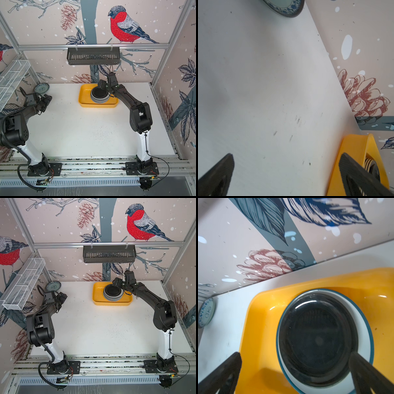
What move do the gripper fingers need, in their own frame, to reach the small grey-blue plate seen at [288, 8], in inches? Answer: 0 inches to the right, 5 inches up, 8 inches forward
